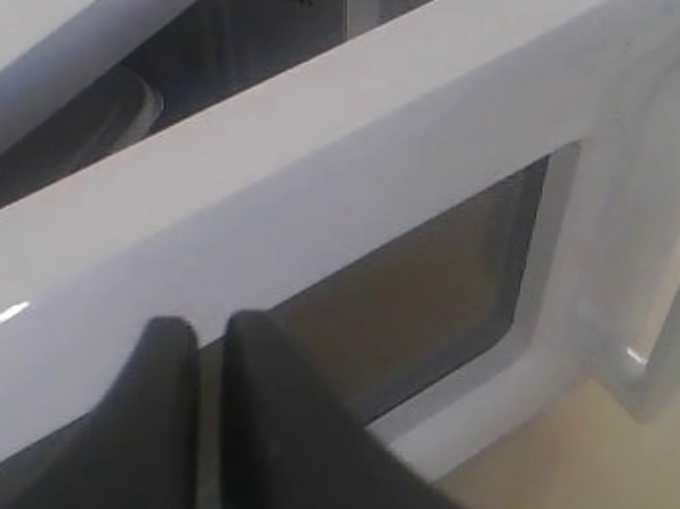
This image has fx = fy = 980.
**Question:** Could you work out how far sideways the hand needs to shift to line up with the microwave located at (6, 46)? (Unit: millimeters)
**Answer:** 56 left

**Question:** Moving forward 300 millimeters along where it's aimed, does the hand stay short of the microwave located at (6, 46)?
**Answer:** No

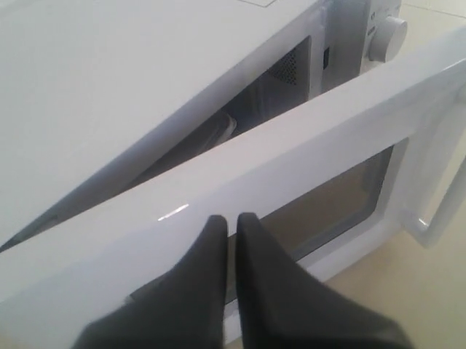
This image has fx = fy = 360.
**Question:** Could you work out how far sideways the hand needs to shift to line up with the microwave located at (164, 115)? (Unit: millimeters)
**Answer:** 46 left

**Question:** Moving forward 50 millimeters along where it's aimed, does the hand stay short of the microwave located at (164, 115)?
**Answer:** Yes

